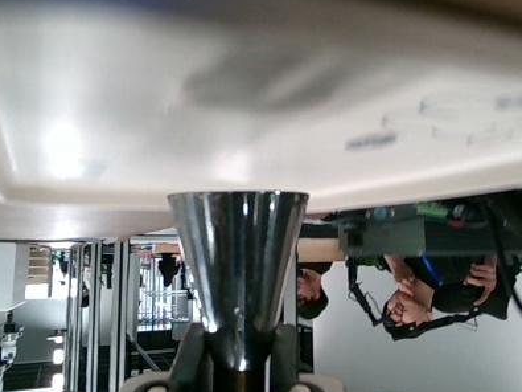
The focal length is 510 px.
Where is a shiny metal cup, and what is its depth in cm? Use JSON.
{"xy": [237, 233], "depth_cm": 13.3}
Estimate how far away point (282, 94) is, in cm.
13.9
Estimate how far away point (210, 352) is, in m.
0.143
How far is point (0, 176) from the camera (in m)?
0.248
